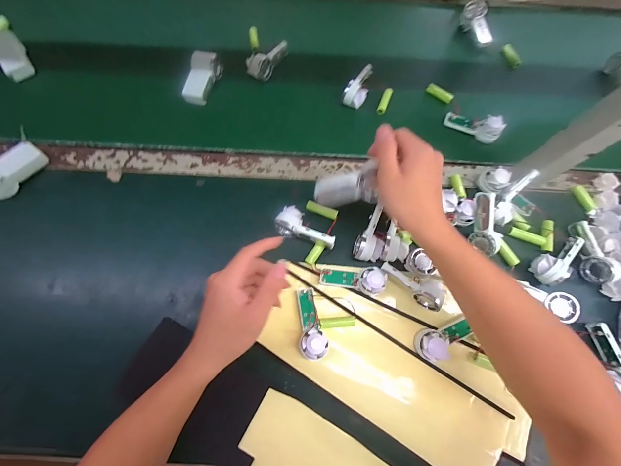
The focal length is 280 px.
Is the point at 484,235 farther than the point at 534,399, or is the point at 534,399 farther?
the point at 484,235

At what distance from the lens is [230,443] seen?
0.343 m

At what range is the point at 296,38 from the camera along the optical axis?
661 millimetres

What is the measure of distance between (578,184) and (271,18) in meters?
0.691

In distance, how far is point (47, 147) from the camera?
478 mm

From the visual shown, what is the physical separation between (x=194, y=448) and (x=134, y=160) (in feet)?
1.413

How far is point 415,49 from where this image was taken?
68.2 cm

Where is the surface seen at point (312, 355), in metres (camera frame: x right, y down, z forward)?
(0.002, 0.154, 0.348)

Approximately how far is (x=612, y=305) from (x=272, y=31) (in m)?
0.816

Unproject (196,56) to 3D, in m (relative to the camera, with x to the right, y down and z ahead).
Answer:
(-0.201, -0.310, 0.486)

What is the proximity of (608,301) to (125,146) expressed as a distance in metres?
0.793

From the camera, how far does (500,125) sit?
1.523 feet

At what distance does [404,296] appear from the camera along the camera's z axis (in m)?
0.440

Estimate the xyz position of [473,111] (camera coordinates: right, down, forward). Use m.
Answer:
(0.398, -0.298, 0.676)

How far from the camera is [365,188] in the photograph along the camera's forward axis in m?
0.329

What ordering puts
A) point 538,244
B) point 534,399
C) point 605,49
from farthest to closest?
point 605,49 → point 538,244 → point 534,399

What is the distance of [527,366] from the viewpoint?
261 mm

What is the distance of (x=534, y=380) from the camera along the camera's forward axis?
25.7 cm

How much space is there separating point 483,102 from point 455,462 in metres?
0.712

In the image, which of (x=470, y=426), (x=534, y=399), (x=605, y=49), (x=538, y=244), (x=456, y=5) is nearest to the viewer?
(x=534, y=399)

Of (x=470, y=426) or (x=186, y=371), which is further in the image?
(x=470, y=426)

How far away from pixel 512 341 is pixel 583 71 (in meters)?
0.615

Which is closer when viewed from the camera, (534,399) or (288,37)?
(534,399)
